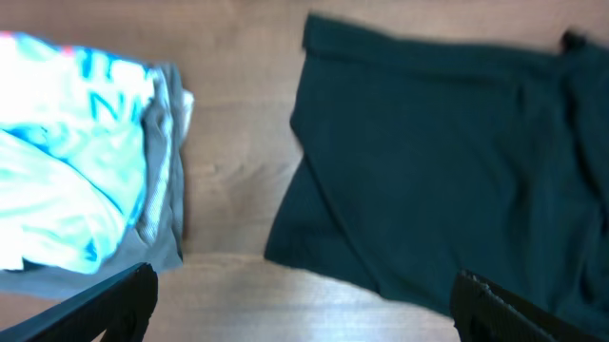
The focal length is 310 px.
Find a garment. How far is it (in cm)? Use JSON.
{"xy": [451, 180], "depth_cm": 43.4}
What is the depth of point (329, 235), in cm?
42.1
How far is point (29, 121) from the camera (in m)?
0.290
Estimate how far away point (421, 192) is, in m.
0.431
